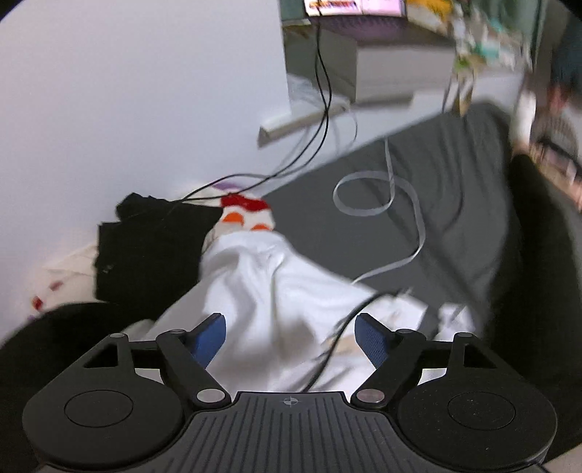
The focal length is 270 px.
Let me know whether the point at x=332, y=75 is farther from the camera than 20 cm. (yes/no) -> Yes
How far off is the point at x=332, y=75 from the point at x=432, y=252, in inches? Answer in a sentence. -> The estimated distance from the point at x=332, y=75 to the point at x=432, y=252 is 16.0 in.
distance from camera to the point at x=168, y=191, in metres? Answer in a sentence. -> The point at x=168, y=191 sits 0.421 m from the camera.
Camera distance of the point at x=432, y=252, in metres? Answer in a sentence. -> The camera is separated from the point at x=432, y=252 by 0.481 m.
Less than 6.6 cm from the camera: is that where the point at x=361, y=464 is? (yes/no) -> Yes
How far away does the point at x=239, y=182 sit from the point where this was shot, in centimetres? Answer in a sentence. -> In this image, the depth of the point at x=239, y=182 is roughly 49.7 cm.
